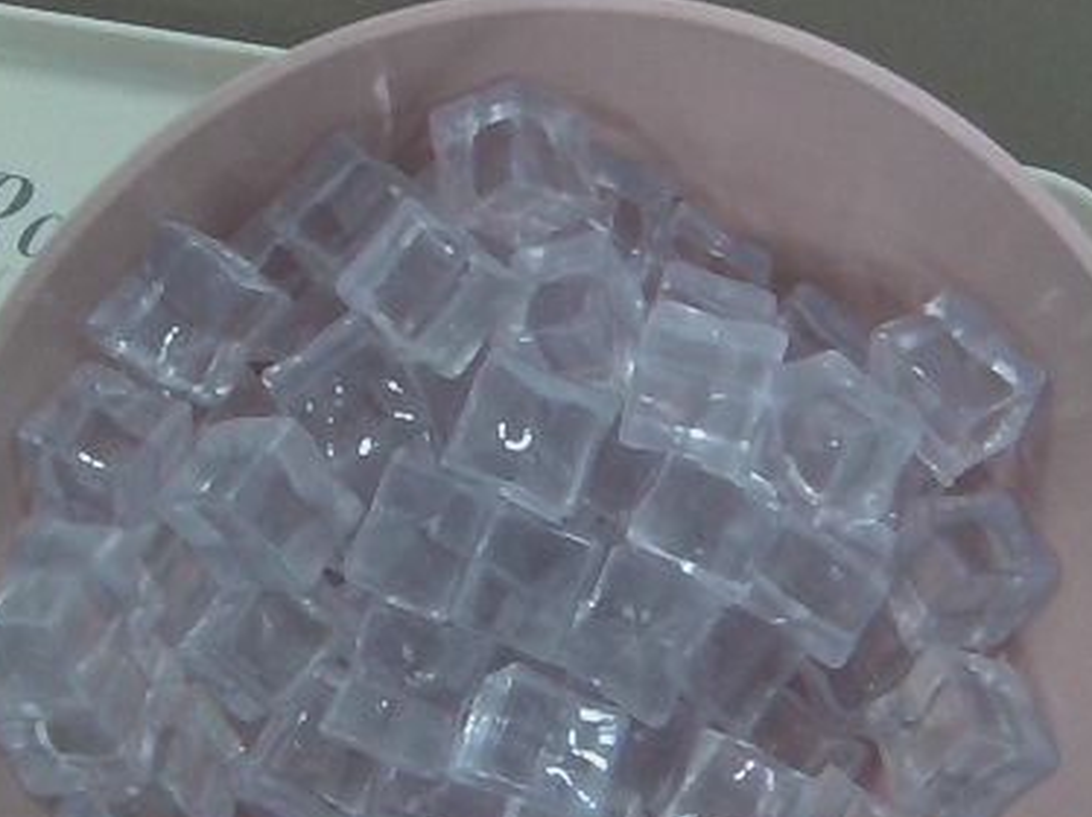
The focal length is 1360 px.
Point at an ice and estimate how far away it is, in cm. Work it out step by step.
Location: (944, 357)
Edge pixels: (922, 311), (1004, 449)
Apparent size = sqrt((1004 - 922)**2 + (449 - 311)**2) = 161 px
Actual size ~ 2.8 cm
Distance from the camera = focal length * actual size / apparent size = 1360 * 2.8 / 161 = 23.7 cm
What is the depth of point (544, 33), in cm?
21.9
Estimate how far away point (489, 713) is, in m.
0.23
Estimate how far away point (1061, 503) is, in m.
0.24
